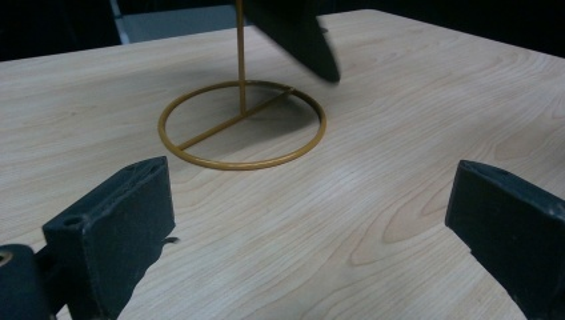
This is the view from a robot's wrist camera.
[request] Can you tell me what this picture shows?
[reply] A gold-colored stand with a round ring base sits on a light wood-grain table, with a blurry dark object beside it and two dark gripper fingers at the sides of the view.
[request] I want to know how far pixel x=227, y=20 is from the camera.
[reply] Approx. 174.6 cm
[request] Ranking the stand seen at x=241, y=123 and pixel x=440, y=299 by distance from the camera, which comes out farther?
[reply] The stand seen at x=241, y=123
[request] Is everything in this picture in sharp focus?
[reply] The image is somewhat soft, and the dark object near the top looks blurry.
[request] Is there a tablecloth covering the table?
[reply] No, the tabletop is bare.
